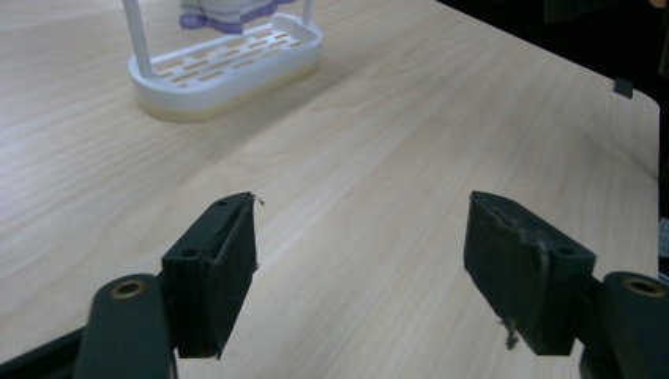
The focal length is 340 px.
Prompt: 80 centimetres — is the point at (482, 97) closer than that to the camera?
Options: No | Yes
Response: Yes

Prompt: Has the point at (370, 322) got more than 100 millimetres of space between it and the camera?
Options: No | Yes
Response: Yes

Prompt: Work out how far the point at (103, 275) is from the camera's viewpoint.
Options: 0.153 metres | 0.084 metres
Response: 0.153 metres

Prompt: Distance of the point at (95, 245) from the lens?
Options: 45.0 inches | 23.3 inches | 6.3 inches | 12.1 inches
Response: 6.3 inches

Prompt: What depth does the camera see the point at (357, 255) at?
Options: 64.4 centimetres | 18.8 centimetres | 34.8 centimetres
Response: 18.8 centimetres

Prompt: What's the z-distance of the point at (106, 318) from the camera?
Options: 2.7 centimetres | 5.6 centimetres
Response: 5.6 centimetres

